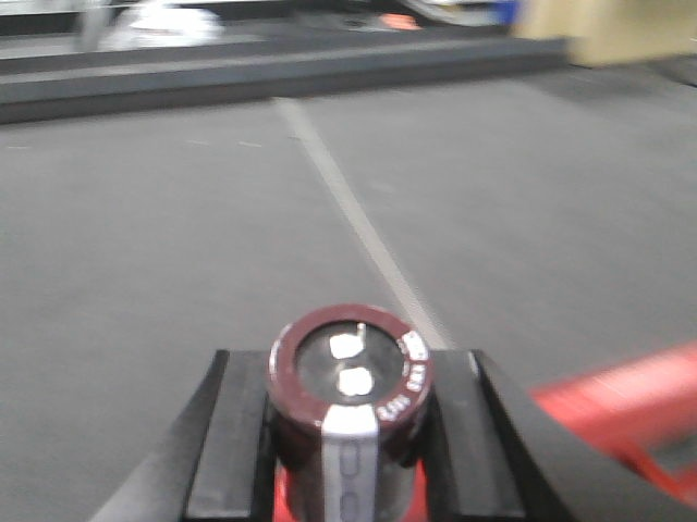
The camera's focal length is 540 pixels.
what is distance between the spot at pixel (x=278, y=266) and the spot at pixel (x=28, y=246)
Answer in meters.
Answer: Close to 0.325 m.
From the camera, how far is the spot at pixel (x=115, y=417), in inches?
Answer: I'd say 19.6 in.
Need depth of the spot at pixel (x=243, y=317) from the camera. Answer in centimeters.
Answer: 61.4 cm.
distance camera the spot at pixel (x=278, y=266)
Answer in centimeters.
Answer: 68.9 cm.
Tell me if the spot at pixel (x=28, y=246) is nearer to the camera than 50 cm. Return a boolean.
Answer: false
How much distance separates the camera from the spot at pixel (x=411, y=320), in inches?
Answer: I'd estimate 24.3 in.
